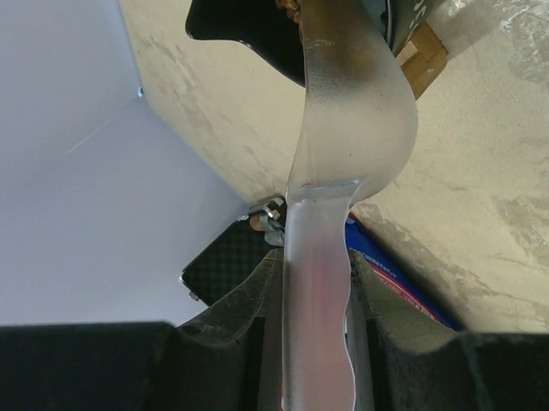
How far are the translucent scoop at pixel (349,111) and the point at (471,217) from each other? About 217 mm, straight-line.
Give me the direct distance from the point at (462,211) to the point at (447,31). Around 152 mm.
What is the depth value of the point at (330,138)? Depth: 118 mm.
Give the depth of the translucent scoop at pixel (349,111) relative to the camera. 117 mm from the camera.
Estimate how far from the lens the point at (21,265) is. Approximately 887 mm.
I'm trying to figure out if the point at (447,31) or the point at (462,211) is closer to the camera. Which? It's the point at (447,31).
